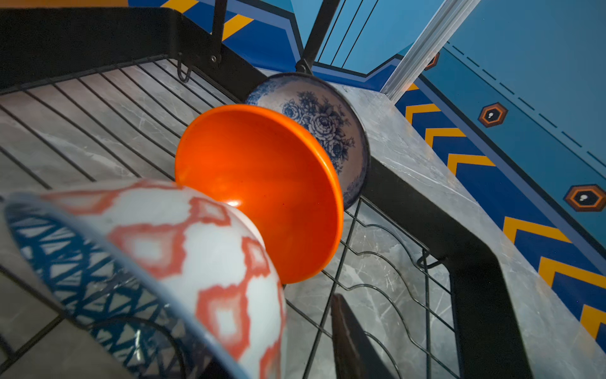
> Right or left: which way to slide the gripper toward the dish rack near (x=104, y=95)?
Left.
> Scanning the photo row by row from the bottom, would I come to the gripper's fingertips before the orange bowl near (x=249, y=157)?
Yep.
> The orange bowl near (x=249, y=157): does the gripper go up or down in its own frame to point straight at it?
Up.
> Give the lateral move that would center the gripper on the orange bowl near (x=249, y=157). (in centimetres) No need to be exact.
3 cm to the left.
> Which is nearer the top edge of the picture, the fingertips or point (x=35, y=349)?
The fingertips.
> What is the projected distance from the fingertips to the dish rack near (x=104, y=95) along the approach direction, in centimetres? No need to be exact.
16 cm.
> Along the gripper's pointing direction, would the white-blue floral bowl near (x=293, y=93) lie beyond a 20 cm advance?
Nope.
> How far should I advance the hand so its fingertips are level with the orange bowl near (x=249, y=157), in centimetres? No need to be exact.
7 cm.
